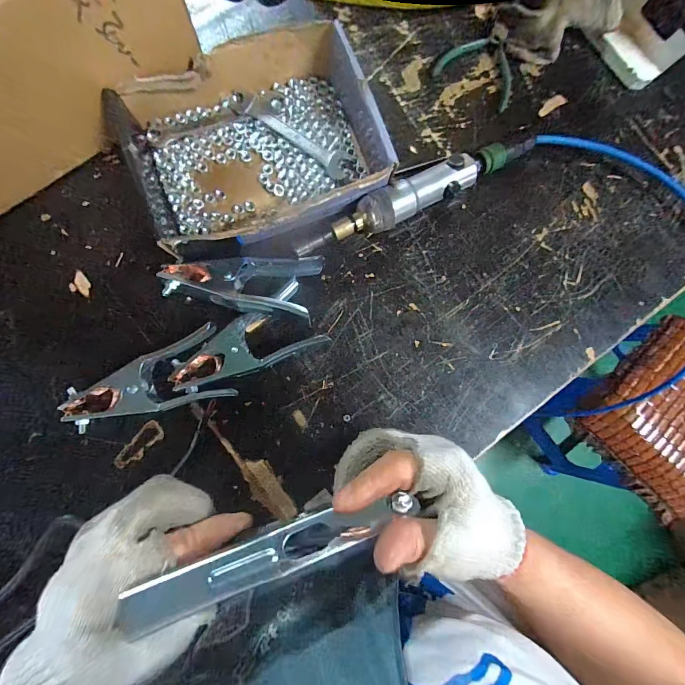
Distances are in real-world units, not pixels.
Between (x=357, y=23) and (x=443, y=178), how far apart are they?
24.3 centimetres

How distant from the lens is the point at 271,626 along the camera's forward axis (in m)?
0.246

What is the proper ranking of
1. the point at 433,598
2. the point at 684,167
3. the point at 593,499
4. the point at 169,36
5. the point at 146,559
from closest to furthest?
the point at 146,559 → the point at 433,598 → the point at 169,36 → the point at 684,167 → the point at 593,499

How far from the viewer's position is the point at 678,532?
3.780ft

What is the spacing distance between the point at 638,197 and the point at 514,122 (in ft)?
0.592

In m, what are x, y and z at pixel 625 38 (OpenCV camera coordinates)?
(0.355, -0.381, 0.434)

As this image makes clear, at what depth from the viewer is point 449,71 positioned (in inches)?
17.01

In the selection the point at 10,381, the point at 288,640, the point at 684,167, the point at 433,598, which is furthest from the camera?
the point at 684,167

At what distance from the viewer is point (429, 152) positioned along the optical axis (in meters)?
0.420

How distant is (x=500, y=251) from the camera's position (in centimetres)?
41.3

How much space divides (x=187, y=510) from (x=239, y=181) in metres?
0.340

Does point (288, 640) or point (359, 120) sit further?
point (359, 120)

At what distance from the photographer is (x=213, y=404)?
36.7 cm

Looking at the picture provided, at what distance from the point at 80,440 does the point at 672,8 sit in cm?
82.7

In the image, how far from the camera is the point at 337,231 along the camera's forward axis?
37.1 centimetres

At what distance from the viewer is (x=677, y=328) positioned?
763mm

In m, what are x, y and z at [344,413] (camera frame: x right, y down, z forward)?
(0.002, 0.078, 0.381)

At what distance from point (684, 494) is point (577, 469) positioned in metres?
0.331

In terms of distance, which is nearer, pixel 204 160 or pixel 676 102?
pixel 204 160

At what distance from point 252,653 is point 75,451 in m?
0.268

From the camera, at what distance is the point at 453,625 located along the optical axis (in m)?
0.223

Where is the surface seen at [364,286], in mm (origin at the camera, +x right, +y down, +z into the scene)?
(25, -65, 397)

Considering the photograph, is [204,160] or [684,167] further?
[684,167]
